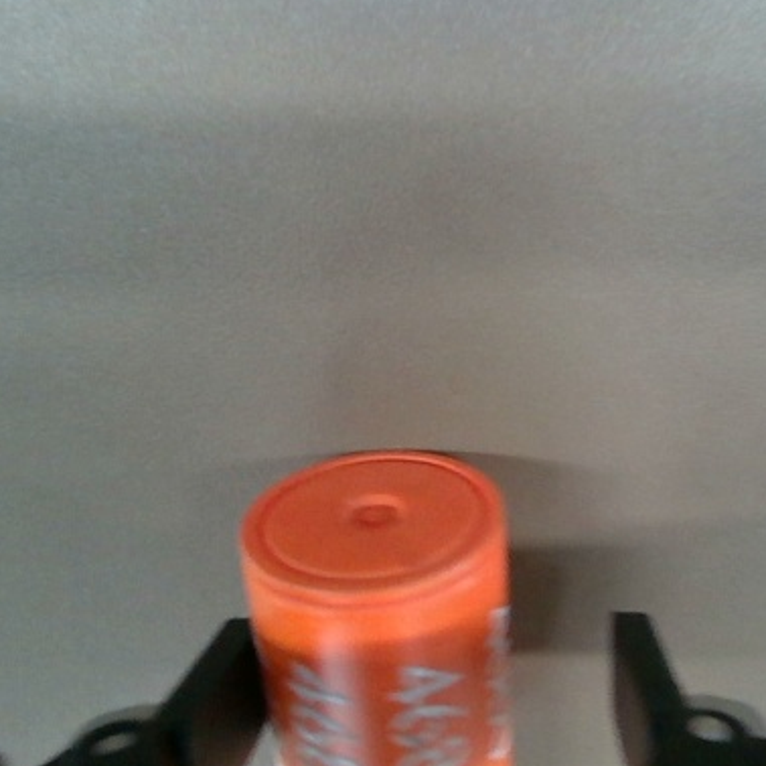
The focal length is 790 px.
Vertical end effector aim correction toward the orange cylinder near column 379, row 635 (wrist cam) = up
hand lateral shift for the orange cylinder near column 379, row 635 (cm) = left 0.6
